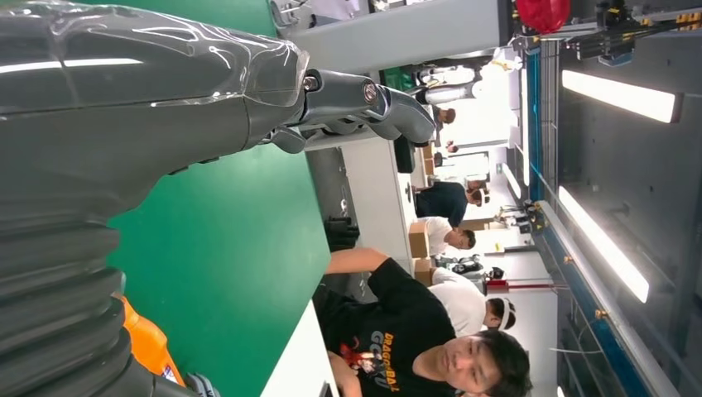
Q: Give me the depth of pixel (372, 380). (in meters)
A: Pixel (372, 380) sits about 1.110 m away.
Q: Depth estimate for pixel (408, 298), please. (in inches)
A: That's 46.2 in.
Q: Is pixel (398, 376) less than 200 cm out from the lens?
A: Yes.
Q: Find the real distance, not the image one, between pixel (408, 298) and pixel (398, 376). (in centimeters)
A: Best guess: 23.6 cm.
